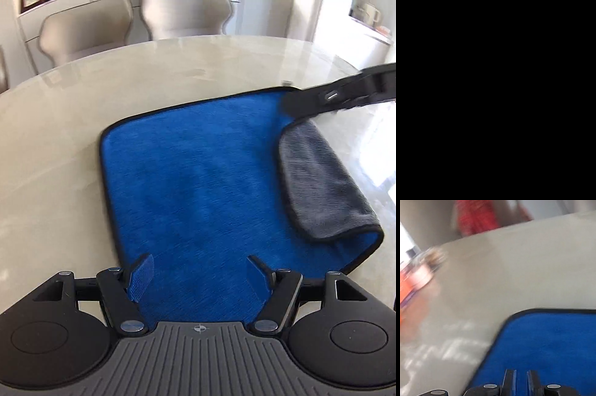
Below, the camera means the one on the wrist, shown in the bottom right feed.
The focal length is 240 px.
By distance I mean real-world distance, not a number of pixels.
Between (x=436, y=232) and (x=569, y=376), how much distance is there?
3.158m

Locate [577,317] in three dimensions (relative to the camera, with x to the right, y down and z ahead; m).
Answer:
(0.110, 0.026, 0.318)

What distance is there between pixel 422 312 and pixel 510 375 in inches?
22.24

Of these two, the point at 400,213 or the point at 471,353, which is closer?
the point at 471,353

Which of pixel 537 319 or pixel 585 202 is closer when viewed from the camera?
pixel 537 319

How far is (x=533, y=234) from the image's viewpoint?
63.5 cm

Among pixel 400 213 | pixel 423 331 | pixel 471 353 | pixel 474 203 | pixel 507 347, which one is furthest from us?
pixel 400 213

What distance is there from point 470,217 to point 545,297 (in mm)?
974

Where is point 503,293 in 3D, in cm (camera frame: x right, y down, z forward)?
(1.1, -0.8, 48.1)

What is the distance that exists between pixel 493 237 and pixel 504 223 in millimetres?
434

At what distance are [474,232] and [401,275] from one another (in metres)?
0.614

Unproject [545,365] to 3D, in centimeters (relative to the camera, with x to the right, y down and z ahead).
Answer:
(5.9, 8.4, 28.5)

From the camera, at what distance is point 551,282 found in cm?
42.4

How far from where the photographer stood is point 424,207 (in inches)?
116.58

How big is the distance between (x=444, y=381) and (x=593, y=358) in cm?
24.4

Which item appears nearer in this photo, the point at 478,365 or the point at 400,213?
the point at 478,365

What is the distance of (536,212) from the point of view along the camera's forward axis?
156.0 cm

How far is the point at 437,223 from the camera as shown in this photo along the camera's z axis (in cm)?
309.3

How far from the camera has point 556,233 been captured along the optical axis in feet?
1.857

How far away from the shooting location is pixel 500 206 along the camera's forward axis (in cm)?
113.7

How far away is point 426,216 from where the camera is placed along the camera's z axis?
2996 mm

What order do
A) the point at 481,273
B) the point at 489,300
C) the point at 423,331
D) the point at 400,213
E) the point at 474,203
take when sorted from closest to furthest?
the point at 489,300
the point at 423,331
the point at 481,273
the point at 474,203
the point at 400,213

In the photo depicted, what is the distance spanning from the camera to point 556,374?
0.879 feet
